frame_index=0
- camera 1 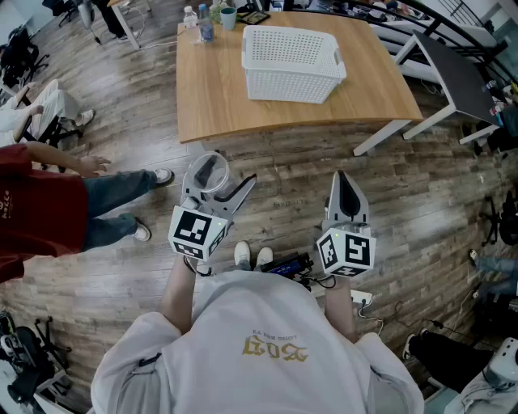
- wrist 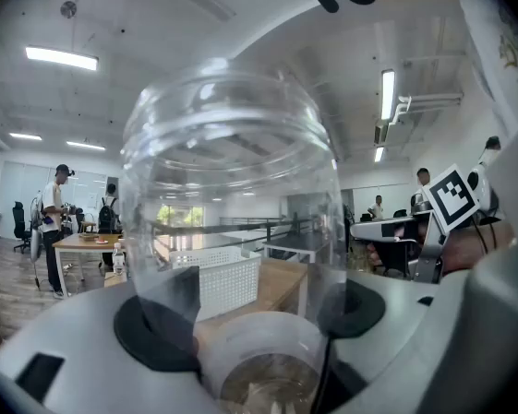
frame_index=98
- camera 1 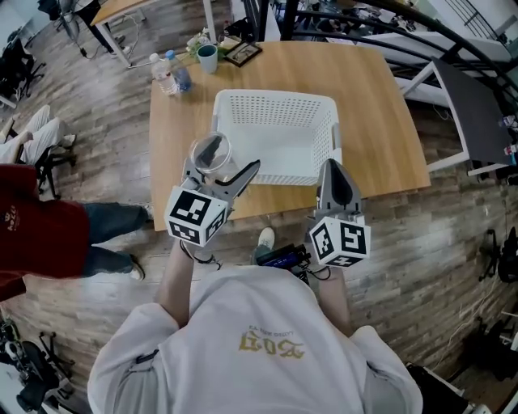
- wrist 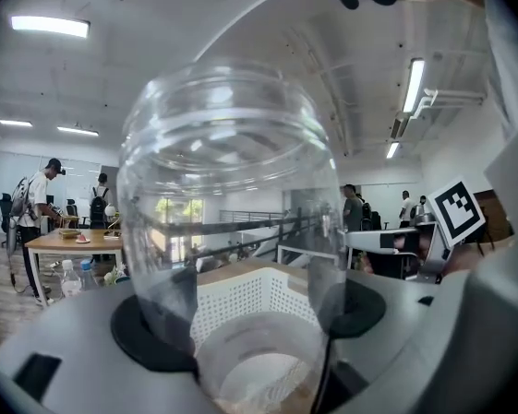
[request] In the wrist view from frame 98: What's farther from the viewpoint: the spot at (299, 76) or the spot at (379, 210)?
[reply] The spot at (379, 210).
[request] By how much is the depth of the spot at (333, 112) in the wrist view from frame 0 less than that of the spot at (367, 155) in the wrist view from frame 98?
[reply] 1.82 m.
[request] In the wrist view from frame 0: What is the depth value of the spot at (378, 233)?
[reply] 0.17 m.
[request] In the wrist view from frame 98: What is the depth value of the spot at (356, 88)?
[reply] 1.82 m.
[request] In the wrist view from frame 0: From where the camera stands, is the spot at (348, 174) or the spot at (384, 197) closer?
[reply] The spot at (384, 197).
